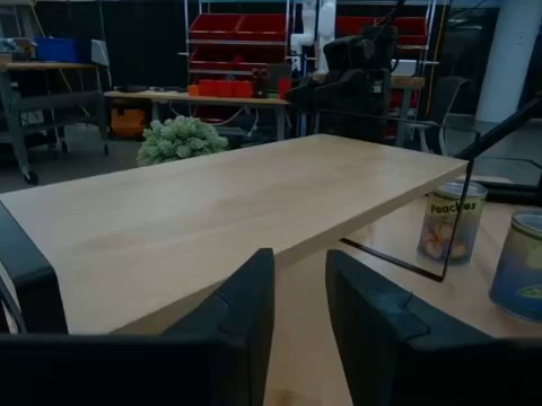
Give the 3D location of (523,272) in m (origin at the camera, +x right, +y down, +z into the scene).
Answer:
(0.253, 0.070, 0.361)

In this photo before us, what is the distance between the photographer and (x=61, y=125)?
3.69m

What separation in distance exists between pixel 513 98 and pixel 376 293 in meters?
5.68

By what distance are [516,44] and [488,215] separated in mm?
5115

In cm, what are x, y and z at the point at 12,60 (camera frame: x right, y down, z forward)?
(-225.3, -124.7, 318.9)

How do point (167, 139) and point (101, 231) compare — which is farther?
point (167, 139)

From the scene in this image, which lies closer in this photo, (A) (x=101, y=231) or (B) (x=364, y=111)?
(A) (x=101, y=231)

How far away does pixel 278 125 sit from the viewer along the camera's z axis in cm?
350.1

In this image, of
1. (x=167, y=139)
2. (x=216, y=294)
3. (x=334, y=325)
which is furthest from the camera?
(x=167, y=139)

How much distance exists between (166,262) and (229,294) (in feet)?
0.35

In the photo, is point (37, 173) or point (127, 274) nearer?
point (127, 274)

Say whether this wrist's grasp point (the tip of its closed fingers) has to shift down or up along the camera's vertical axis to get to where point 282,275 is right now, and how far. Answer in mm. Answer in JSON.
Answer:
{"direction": "down", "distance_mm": 67}

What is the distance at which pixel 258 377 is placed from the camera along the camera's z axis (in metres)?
0.07

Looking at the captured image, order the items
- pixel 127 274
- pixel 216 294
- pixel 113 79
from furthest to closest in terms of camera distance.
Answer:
pixel 113 79 > pixel 127 274 > pixel 216 294

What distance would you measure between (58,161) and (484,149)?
14.098ft

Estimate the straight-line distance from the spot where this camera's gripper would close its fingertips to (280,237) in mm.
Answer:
92

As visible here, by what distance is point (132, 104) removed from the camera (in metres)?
4.82

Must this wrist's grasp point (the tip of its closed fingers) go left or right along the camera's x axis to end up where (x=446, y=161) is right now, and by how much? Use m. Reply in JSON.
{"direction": "right", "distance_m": 0.172}

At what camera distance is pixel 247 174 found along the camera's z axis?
31.2cm

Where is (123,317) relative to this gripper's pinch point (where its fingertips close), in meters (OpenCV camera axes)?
(-0.066, 0.022, 0.026)

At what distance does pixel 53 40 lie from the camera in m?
3.47

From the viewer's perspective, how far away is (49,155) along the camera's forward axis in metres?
4.21

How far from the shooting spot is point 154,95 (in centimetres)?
327.8

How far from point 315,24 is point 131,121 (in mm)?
3125

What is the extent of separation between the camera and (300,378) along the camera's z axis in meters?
0.29

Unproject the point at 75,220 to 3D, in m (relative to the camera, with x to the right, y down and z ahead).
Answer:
(-0.115, 0.010, 0.215)

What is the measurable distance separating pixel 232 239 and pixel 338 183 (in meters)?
0.13
